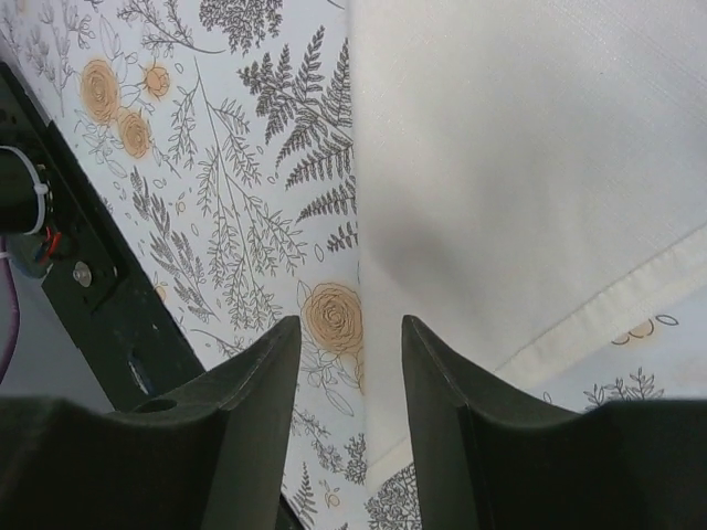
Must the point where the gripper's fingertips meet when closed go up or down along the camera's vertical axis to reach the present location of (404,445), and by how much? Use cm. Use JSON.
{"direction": "down", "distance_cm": 7.3}

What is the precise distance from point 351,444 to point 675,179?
0.20 metres

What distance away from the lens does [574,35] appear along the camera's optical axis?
0.15 metres

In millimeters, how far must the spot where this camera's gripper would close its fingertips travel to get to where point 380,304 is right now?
66

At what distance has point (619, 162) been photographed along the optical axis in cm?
15.3

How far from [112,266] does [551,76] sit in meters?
0.30

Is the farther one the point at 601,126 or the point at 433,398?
the point at 601,126

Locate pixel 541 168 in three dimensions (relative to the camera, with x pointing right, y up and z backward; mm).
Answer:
(72, 39, -165)

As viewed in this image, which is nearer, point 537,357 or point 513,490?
point 513,490

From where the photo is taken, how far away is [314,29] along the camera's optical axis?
0.20 metres

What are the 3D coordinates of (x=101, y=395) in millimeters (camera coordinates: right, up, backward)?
(-215, -107, -366)

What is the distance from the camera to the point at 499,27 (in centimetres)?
16.1

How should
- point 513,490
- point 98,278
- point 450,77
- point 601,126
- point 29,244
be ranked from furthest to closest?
point 29,244, point 98,278, point 450,77, point 601,126, point 513,490

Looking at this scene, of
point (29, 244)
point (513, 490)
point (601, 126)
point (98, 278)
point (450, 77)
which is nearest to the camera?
point (513, 490)

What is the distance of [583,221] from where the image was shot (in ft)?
0.53

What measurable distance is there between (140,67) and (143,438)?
274 mm

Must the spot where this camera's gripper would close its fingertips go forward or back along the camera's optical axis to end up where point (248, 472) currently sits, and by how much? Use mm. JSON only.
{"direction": "back", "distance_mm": 71}

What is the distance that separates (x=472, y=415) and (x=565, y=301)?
0.12 meters

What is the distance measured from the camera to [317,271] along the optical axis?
0.23 metres

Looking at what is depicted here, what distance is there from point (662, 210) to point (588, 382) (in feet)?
0.24

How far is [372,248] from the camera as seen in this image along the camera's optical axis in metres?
0.21

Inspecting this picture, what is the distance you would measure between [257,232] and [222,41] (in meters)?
0.10

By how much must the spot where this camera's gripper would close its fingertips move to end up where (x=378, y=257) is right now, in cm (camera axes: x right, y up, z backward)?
(1.3, 2.5, -5.9)

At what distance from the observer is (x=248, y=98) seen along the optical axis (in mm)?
224

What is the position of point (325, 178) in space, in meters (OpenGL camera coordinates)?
(-0.014, 0.045, -0.213)

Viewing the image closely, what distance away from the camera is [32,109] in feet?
1.04
